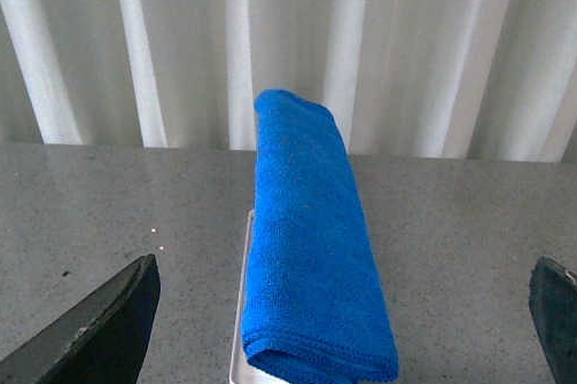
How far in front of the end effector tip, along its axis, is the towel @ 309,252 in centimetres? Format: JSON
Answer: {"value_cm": 18.7}
